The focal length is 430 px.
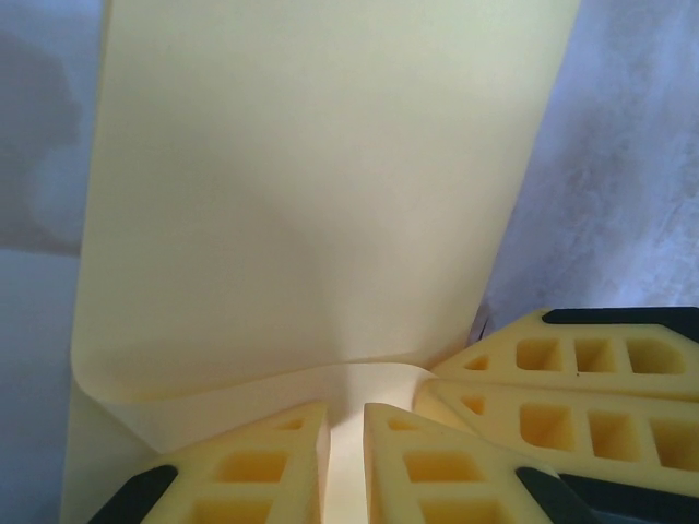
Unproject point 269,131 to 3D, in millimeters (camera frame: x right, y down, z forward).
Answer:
(-11, -21, 66)

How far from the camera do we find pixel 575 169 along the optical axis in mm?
133

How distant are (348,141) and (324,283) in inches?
1.05

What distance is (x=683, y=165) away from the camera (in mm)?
200

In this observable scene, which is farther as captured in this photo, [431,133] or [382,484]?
[431,133]

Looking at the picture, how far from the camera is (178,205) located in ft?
0.20

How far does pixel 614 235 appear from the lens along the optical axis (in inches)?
6.73

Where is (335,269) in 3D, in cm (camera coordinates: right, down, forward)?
(-0.1, 0.1, 8.3)

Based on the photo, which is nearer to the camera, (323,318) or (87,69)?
(87,69)

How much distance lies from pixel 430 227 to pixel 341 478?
6.4 cm

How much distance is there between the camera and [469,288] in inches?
4.51

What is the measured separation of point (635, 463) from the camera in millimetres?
76

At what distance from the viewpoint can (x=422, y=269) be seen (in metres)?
0.10

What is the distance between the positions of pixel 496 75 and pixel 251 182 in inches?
2.51

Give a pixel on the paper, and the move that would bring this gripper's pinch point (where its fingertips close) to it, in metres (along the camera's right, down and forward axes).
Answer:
[317, 186], offset (-0.005, -0.048, -0.019)

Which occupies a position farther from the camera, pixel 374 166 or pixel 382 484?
pixel 374 166

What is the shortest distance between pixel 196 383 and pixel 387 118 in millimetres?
58

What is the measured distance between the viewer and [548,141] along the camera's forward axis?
0.388 ft
